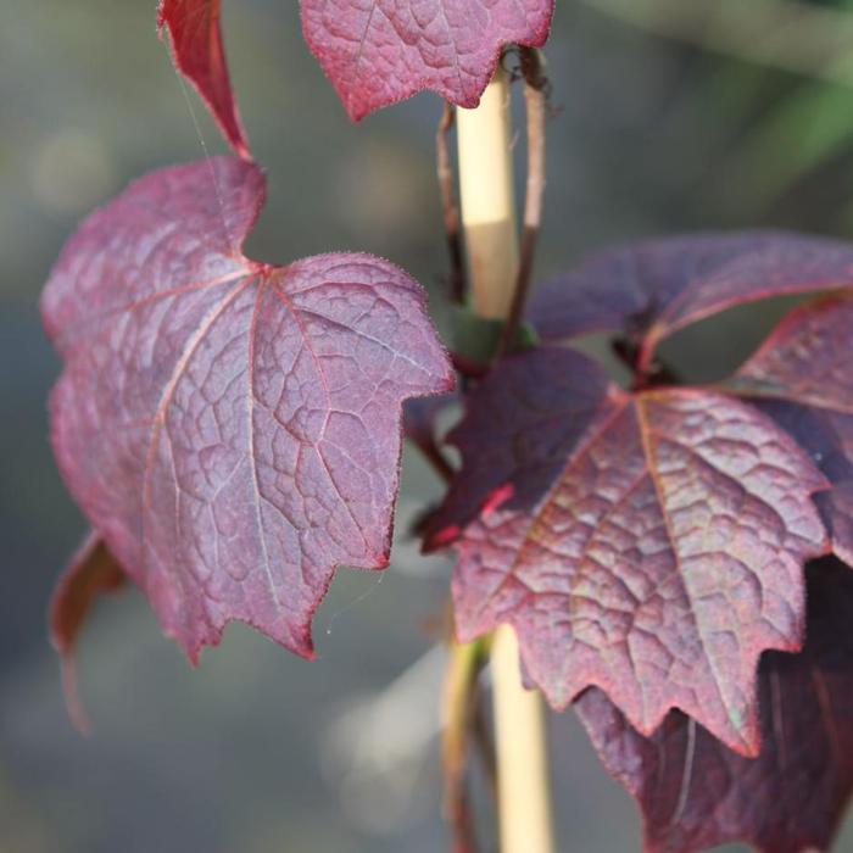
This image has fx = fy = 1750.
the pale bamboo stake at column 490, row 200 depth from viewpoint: 29.6 cm
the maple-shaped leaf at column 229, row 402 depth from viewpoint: 26.4 cm
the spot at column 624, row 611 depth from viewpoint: 27.5 cm
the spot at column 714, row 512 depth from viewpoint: 27.9 cm
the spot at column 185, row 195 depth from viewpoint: 29.4 cm
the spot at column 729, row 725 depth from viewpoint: 26.9 cm
